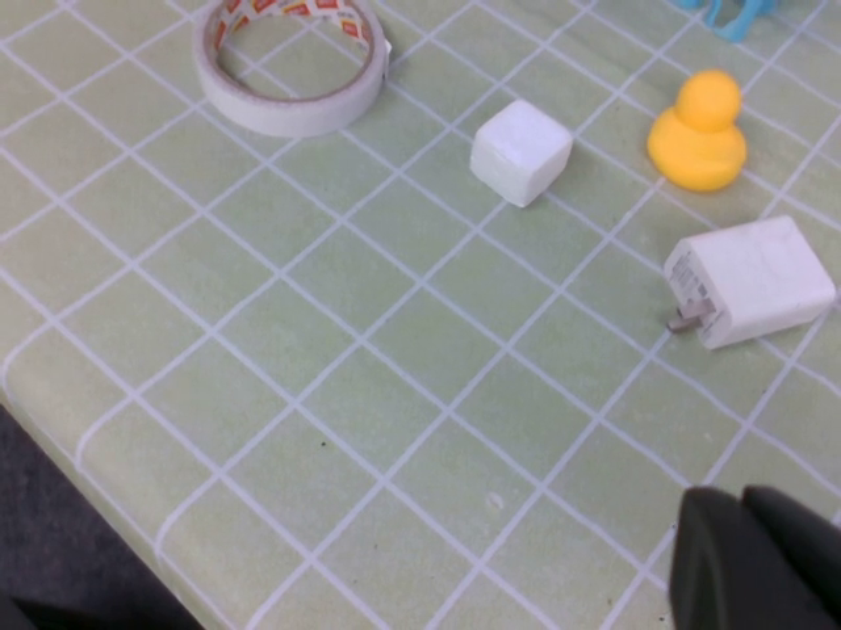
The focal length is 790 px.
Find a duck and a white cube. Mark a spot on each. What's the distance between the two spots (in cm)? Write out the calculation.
Duck: pixel (698, 130), depth ≈ 38.6 cm
White cube: pixel (522, 151), depth ≈ 37.1 cm
Offset across the image ≈ 8.8 cm
Depth offset = 38.6 - 37.1 = 1.5 cm
Distance = sqrt(offset across the image^2 + depth offset^2) = sqrt(8.8^2 + 1.5^2) = 8.9 cm
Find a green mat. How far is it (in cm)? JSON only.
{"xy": [393, 340], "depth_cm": 35.0}
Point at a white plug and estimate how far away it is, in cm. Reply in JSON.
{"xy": [749, 281], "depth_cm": 34.2}
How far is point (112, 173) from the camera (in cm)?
38.2
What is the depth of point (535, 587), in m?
0.30
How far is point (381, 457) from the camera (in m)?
0.32
